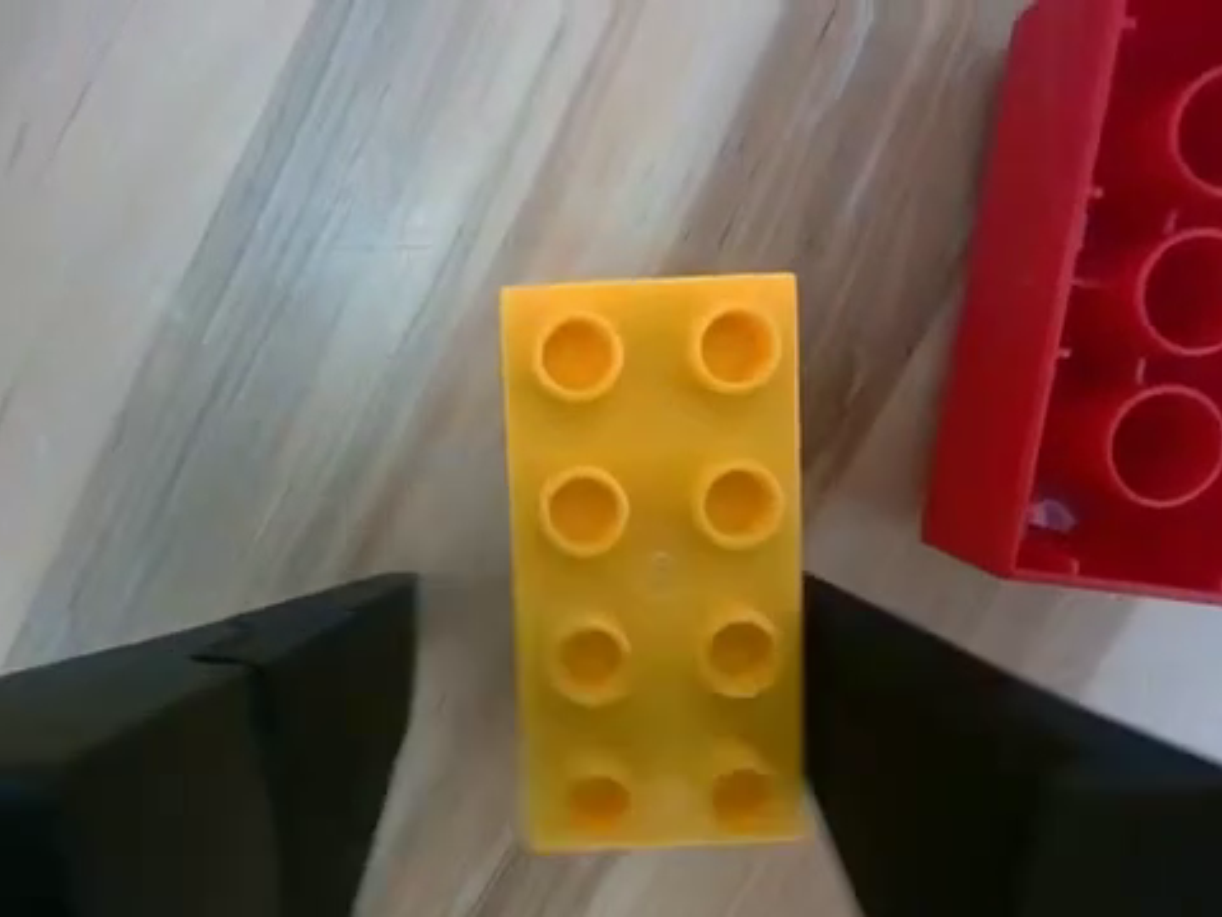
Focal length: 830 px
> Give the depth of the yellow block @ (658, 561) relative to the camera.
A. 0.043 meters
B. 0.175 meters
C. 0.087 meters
C
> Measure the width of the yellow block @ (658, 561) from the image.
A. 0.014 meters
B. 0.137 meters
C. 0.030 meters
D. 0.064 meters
C
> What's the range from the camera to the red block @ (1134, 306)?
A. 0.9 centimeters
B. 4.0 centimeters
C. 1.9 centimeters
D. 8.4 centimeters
D
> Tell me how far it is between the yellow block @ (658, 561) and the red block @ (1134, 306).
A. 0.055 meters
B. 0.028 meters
A
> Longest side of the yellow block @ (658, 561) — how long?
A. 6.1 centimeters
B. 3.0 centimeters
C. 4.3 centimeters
A
